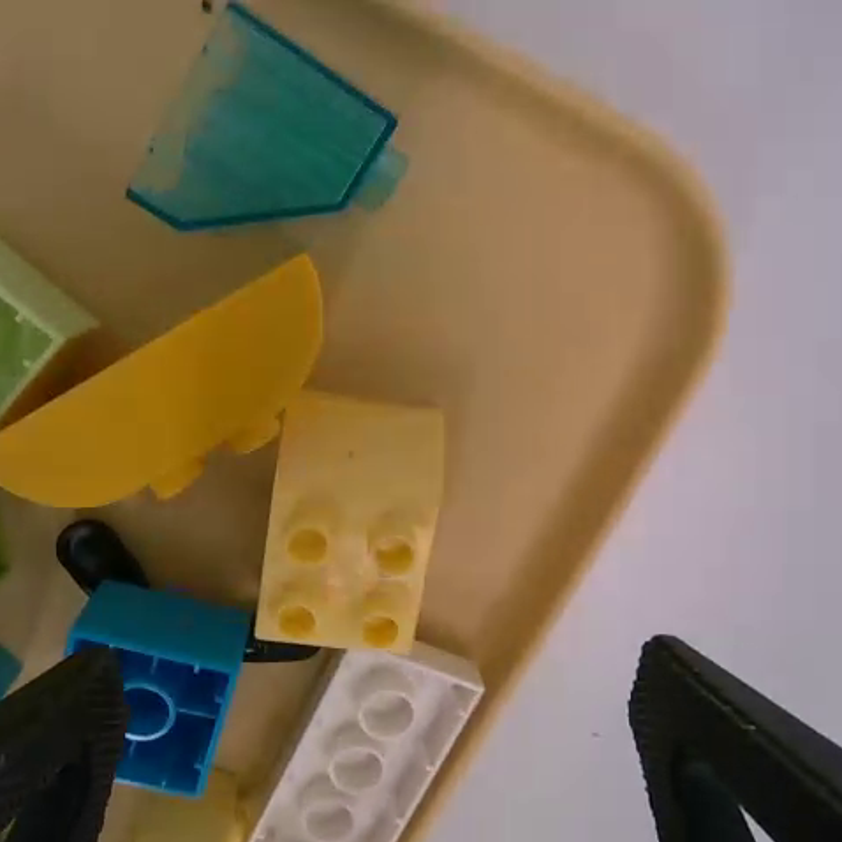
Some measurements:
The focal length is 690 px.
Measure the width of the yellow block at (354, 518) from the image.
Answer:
3.2 cm
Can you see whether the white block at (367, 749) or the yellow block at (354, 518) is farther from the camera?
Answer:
the white block
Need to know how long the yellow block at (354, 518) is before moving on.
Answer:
5.0 cm
